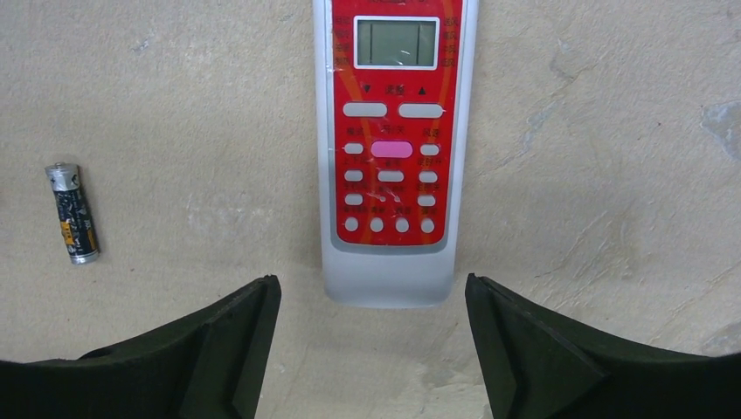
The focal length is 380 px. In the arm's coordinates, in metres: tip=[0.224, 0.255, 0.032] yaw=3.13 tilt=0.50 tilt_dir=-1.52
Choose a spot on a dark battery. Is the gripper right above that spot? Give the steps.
Dark battery: pixel (63, 174)
Going straight down, the gripper lands at: (373, 275)
Gap right in the picture ≈ -0.122 m
Gap up in the picture ≈ 0.040 m
Picture right, in the arm's axes = (cos(yaw), sin(yaw)) = (cos(3.13), sin(3.13)) = (-1.000, 0.012)
Picture up, in the arm's axes = (-sin(yaw), cos(yaw)) = (-0.012, -1.000)
Move = gap right · picture right + gap up · picture up = -0.122 · (-1.000, 0.012) + 0.040 · (-0.012, -1.000) = (0.122, -0.041) m
Goal = tip + move = (0.224, 0.255) + (0.122, -0.041) = (0.346, 0.214) m
Distance to move = √(0.122² + (-0.041)²) = 0.129 m
Lined up (within 0.02 m)? 0.129 ≥ 0.02, so no
